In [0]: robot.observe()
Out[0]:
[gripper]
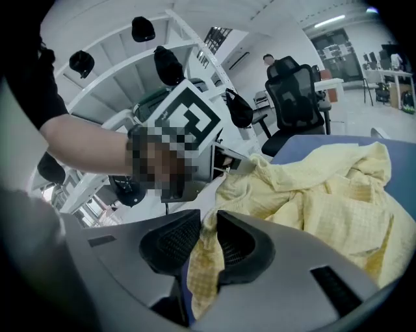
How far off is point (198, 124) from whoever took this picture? 9.6 centimeters
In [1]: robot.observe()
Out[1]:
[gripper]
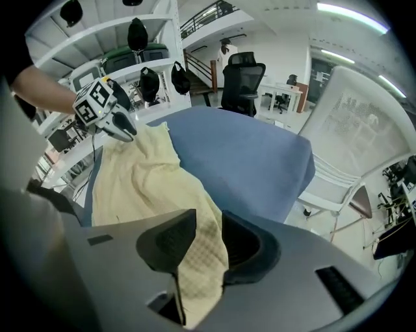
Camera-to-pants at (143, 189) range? 15.8 centimeters
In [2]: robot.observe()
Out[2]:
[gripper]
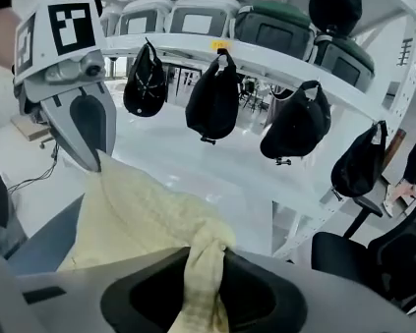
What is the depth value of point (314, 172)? 79.8 centimeters
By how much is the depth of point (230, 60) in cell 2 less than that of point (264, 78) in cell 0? 219.7 centimeters
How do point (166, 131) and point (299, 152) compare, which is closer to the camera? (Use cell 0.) Point (166, 131)
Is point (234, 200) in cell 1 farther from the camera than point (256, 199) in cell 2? No
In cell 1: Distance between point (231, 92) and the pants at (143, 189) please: 132.5 centimeters
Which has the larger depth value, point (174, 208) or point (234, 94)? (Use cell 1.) Point (234, 94)
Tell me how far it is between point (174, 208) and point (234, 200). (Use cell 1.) 9.0 centimeters
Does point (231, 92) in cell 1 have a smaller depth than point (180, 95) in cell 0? No
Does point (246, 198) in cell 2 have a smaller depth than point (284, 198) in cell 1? No
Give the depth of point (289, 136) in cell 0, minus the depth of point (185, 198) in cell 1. 59.3 centimeters
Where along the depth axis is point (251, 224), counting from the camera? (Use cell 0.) 6.8 centimeters
